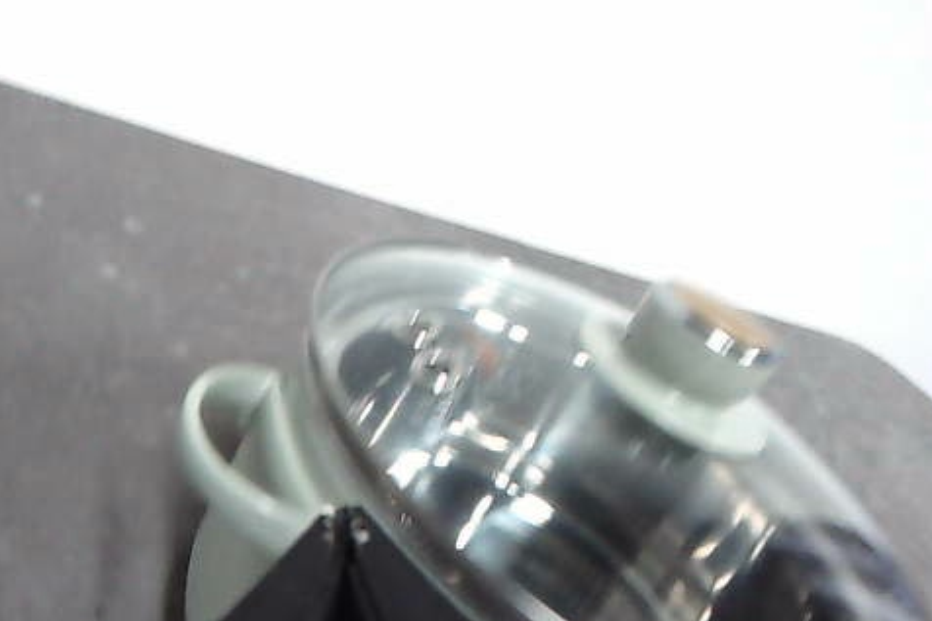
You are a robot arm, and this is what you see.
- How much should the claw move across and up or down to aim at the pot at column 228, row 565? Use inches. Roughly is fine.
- 2in to the left and 4in down should do it.
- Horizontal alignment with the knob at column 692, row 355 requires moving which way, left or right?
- That's right.
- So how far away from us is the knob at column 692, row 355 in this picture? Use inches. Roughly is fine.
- It's roughly 11in from the lens.
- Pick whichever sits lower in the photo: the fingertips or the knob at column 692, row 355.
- In the photo, the fingertips appear lower than the knob at column 692, row 355.
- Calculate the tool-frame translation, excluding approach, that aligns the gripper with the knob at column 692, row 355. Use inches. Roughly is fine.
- To line the gripper up with the knob at column 692, row 355 in its own frame, it should move 4in to the right and 1in down.
